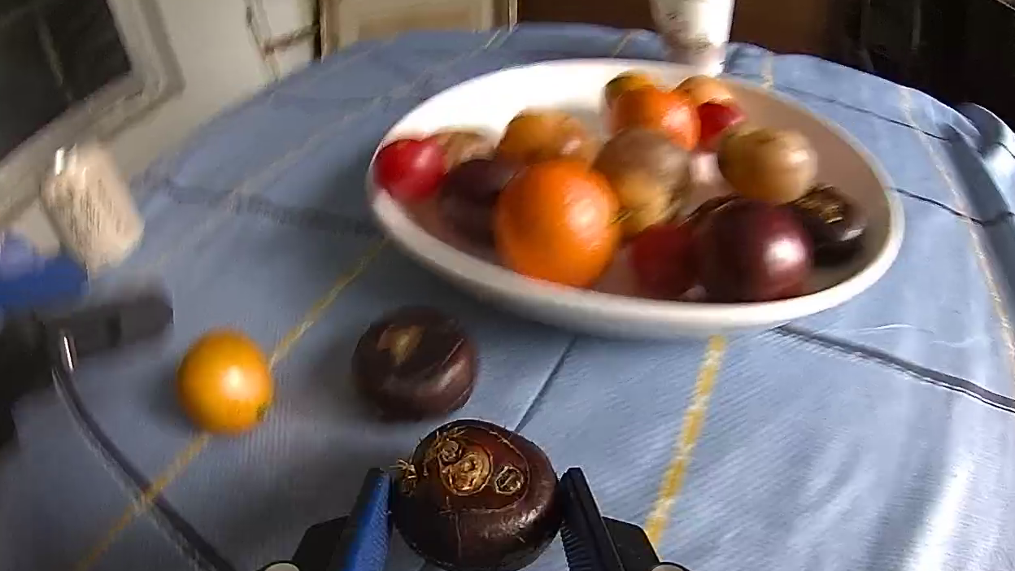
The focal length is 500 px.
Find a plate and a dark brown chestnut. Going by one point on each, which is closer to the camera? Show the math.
Plate: at (485, 103), depth ≈ 27.9 cm
Dark brown chestnut: at (476, 507), depth ≈ 10.5 cm
Compare the depths: 10.5 < 27.9
Closer to the camera: dark brown chestnut
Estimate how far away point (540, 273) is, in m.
0.162
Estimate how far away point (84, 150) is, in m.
0.241
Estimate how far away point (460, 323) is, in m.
0.190
